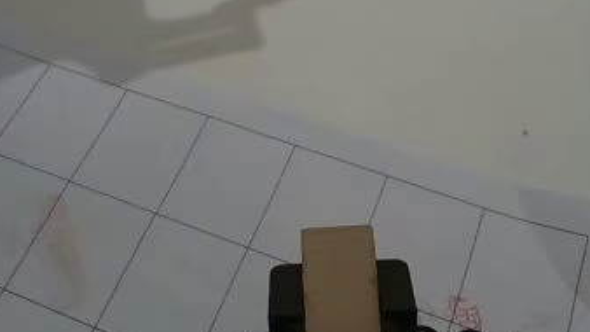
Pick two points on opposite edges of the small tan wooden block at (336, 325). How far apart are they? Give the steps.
True size ≈ 1.6 cm
Endpoints: (306, 327), (380, 324)
Size in pixels = √((380 - 306)² + (327 - 324)²) = 74 px
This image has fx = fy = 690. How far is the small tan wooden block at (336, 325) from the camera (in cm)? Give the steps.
Distance from the camera = focal length × true size / size in pixels = 690 × 1.6 / 74 = 14.9 cm
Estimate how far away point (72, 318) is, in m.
0.218
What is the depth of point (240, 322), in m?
0.213
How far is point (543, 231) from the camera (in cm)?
22.0
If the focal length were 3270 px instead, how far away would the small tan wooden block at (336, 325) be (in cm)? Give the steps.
Distance from the camera = focal length × true size / size in pixels = 3270 × 1.6 / 74 = 70.7 cm
